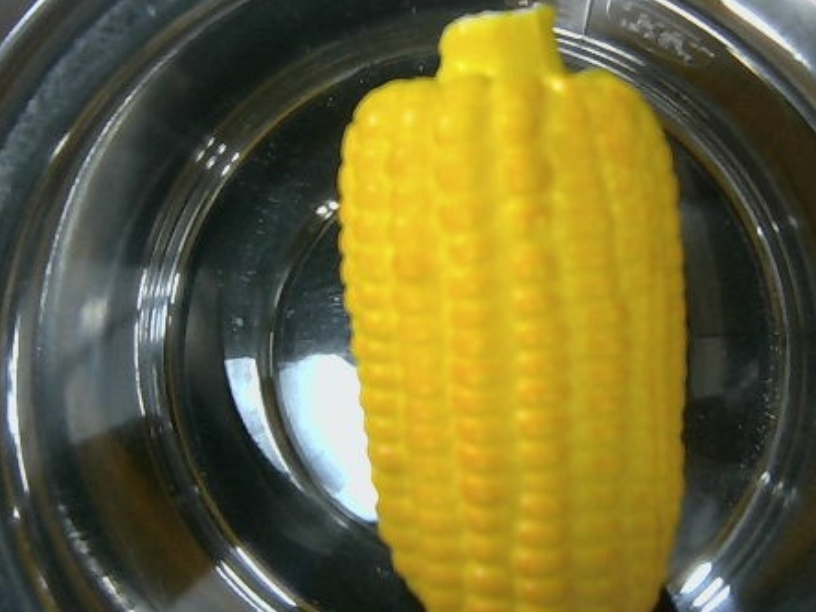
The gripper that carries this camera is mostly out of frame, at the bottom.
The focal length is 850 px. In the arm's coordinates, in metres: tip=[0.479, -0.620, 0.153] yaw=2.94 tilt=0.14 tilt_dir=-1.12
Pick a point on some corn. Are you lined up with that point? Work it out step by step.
Corn: pixel (510, 225)
Going straight down, the gripper lands at: (526, 598)
Offset right in the image ≈ 0.000 m
Offset up in the image ≈ 0.067 m
Image right, in the arm's axes = (cos(yaw), sin(yaw)) = (cos(2.94), sin(2.94)) = (-0.980, 0.200)
Image up, in the arm's axes = (-sin(yaw), cos(yaw)) = (-0.200, -0.980)
Move = offset right × image right + offset up × image up = 0.000 × (-0.980, 0.200) + 0.067 × (-0.200, -0.980) = (-0.013, -0.066) m
Goal = tip + move = (0.479, -0.620) + (-0.013, -0.066) = (0.466, -0.686) m
Length of the move = √((-0.013)² + (-0.066)²) = 0.067 m
Lined up (within 0.02 m)? 0.067 ≥ 0.02, so no
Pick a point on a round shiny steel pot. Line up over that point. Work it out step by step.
Round shiny steel pot: pixel (111, 302)
Going straight down, the gripper lands at: (526, 598)
Offset right in the image ≈ -0.116 m
Offset up in the image ≈ 0.058 m
Image right, in the arm's axes = (cos(yaw), sin(yaw)) = (cos(2.94), sin(2.94)) = (-0.980, 0.200)
Image up, in the arm's axes = (-sin(yaw), cos(yaw)) = (-0.200, -0.980)
Move = offset right × image right + offset up × image up = -0.116 × (-0.980, 0.200) + 0.058 × (-0.200, -0.980) = (0.102, -0.080) m
Goal = tip + move = (0.479, -0.620) + (0.102, -0.080) = (0.581, -0.700) m
Length of the move = √(0.102² + (-0.080)²) = 0.130 m
Lined up already (within 0.02 m)? 0.130 ≥ 0.02, so no
